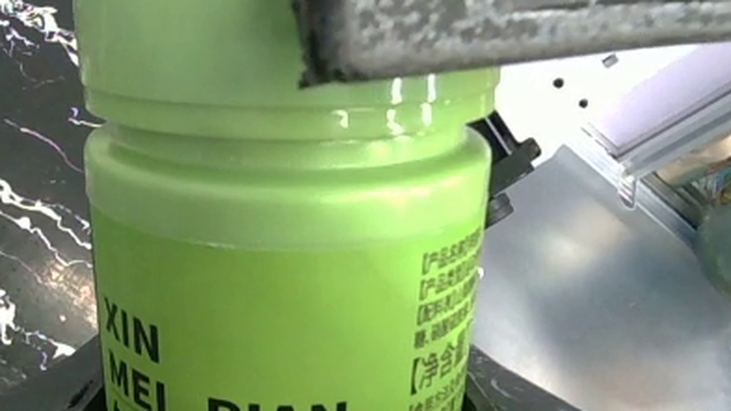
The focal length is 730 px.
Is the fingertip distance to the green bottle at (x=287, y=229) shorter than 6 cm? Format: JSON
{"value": false}
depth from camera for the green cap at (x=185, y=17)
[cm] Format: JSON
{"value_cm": 6.5}
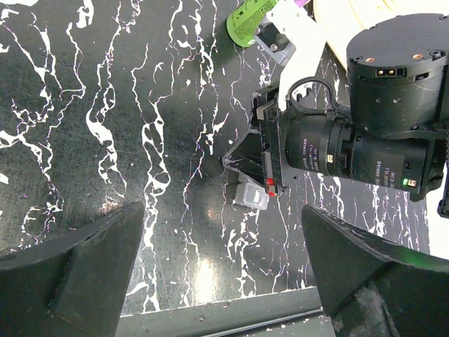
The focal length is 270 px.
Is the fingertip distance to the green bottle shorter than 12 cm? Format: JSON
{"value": false}
